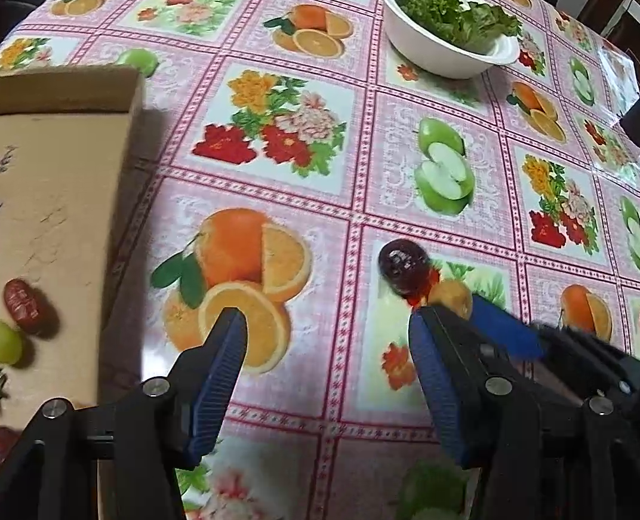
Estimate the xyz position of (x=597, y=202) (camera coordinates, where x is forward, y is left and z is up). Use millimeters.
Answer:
(278, -268, 48)

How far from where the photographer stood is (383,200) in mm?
227

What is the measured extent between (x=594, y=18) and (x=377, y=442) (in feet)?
5.809

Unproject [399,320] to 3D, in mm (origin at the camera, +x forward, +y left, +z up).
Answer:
(197, -43, -33)

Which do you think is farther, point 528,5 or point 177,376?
point 528,5

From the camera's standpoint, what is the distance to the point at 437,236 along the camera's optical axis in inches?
8.83

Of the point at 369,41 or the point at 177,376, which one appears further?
the point at 369,41

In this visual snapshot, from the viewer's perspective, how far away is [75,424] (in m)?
0.067

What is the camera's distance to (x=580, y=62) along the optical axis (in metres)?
0.374

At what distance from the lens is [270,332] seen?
18.0 centimetres

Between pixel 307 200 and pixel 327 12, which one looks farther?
pixel 327 12

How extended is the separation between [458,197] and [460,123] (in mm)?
77

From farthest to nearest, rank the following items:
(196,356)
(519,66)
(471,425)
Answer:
(519,66) → (196,356) → (471,425)

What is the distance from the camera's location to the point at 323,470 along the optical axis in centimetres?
15.7

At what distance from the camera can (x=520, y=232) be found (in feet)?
0.792

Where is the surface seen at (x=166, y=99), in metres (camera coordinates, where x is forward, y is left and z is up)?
(0.223, 0.108, 0.109)

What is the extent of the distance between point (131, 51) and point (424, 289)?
0.282 m

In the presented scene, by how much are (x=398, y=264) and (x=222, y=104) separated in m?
0.159

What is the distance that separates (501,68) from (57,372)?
46.7 centimetres

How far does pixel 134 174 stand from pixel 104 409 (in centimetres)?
16.2

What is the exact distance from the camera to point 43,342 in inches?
5.62

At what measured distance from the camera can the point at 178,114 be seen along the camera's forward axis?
22.1 centimetres

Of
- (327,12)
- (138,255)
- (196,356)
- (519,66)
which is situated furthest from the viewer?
(519,66)
